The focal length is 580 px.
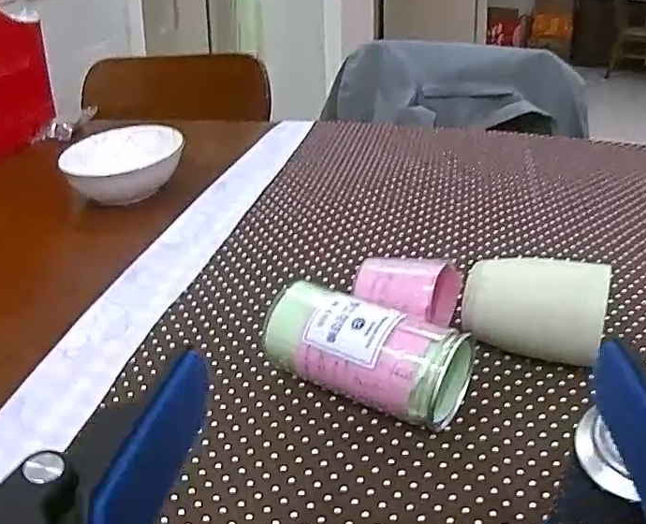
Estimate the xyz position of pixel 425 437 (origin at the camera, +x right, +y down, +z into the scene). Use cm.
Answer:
(6.5, 11.7, 36.6)

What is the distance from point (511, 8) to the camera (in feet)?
14.877

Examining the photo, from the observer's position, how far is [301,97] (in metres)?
2.553

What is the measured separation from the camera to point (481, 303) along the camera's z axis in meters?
0.408

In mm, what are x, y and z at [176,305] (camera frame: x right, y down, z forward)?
(-132, 40, 508)

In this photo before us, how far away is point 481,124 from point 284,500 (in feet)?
2.876

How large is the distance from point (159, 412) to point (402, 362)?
26.2 centimetres

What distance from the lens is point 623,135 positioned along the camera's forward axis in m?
2.861

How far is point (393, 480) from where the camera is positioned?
0.337 meters

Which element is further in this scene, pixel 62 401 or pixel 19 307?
pixel 19 307

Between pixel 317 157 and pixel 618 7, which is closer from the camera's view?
pixel 317 157

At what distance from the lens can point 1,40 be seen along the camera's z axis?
802 mm

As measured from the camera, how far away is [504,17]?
4.453m

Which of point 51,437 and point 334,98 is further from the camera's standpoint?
point 334,98

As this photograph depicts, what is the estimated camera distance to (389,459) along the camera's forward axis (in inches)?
13.91

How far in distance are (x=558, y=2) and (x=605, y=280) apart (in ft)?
15.898

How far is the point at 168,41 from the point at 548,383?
2.375m
